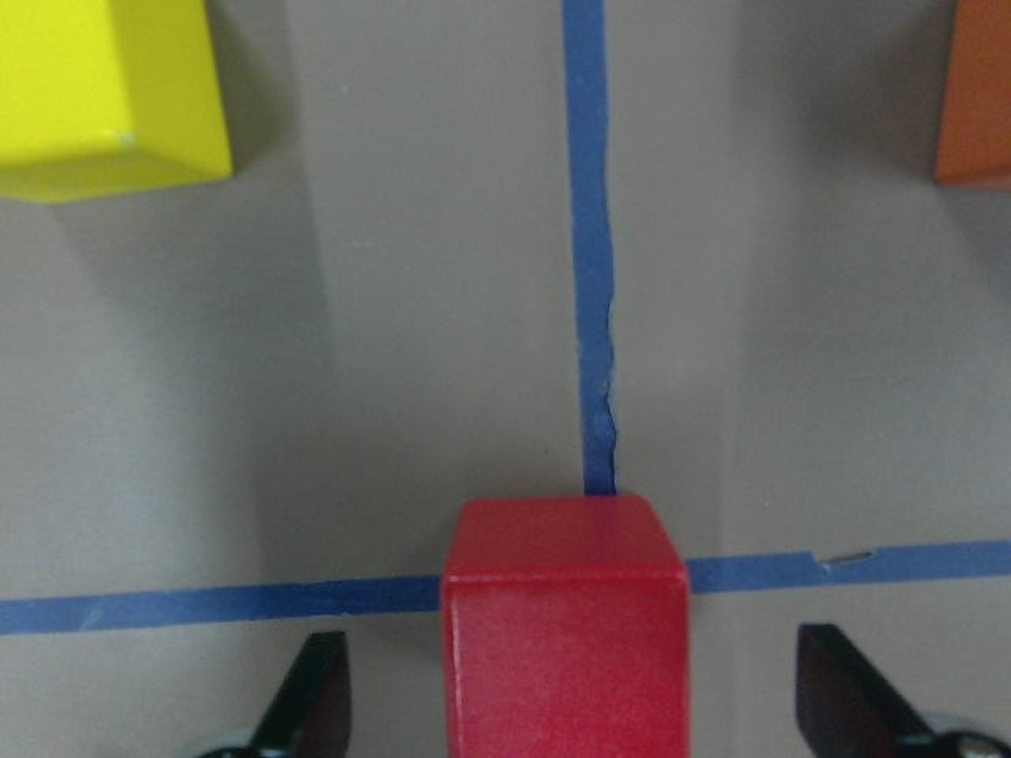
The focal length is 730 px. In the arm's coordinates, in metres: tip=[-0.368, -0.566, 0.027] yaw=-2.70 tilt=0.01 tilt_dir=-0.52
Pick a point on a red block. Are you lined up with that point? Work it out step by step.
Red block: pixel (566, 591)
Where the gripper would land: (566, 644)
Offset right in the image ≈ 0.000 m
Offset up in the image ≈ 0.018 m
Image right, in the arm's axes = (cos(yaw), sin(yaw)) = (cos(-2.70), sin(-2.70)) = (-0.904, -0.427)
Image up, in the arm's axes = (-sin(yaw), cos(yaw)) = (0.427, -0.904)
Move = offset right × image right + offset up × image up = 0.000 × (-0.904, -0.427) + 0.018 × (0.427, -0.904) = (0.008, -0.016) m
New position = tip + move = (-0.368, -0.566) + (0.008, -0.016) = (-0.360, -0.582) m
Length of the move = √(0.008² + (-0.016)²) = 0.018 m
Lined up (within 0.02 m)? 0.018 < 0.02, so yes
